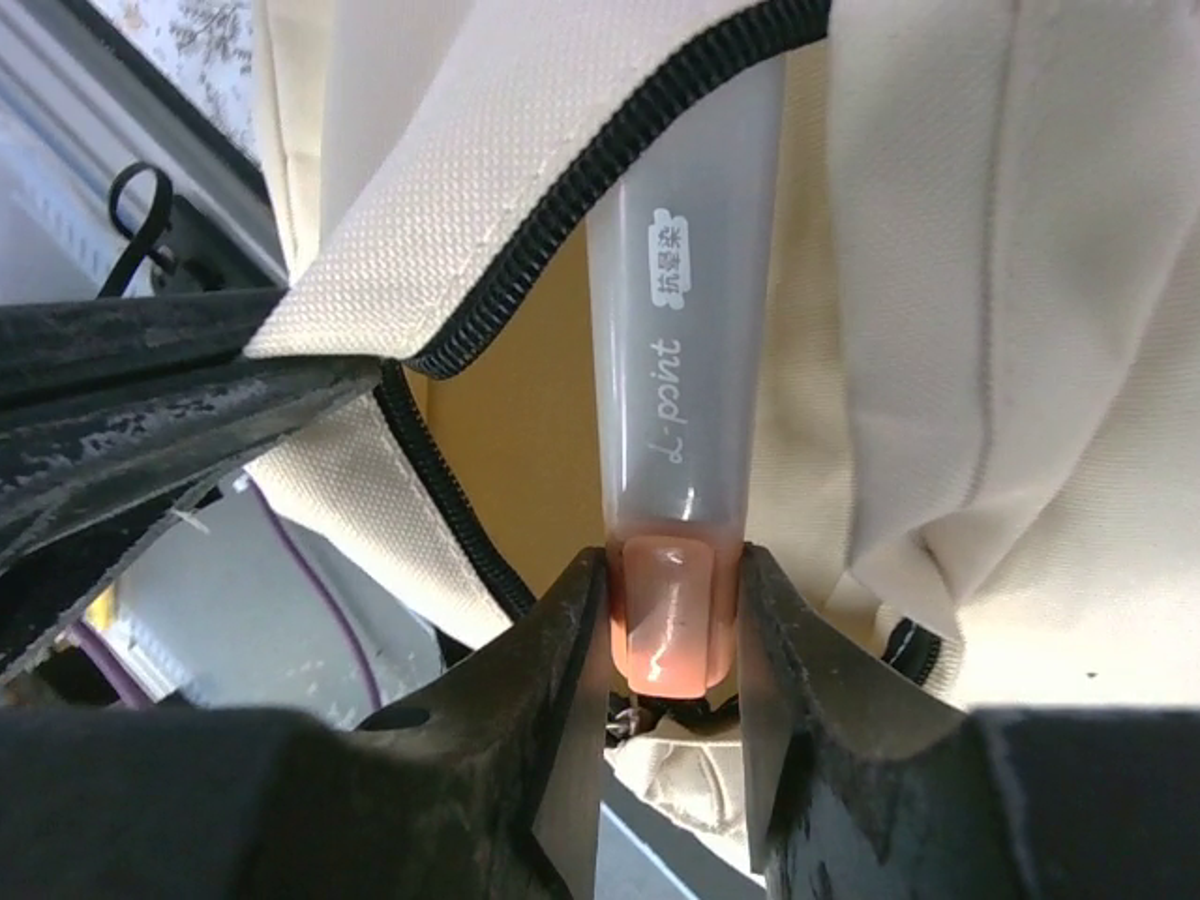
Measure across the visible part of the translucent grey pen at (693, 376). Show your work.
Real span ≈ 2.3 cm
Opposite edges: (594, 368), (759, 382)
Apparent span = √((759 - 594)² + (382 - 368)²) = 166 px
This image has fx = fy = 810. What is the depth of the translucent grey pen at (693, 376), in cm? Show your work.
Distance from the camera = focal length · real span / apparent span = 810 · 2.3 / 166 = 11.2 cm
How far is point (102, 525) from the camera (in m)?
0.12
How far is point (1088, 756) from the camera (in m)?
0.03
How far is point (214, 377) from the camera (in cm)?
10.1
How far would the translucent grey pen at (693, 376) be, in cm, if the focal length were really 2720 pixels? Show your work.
Distance from the camera = focal length · real span / apparent span = 2720 · 2.3 / 166 = 37.7 cm
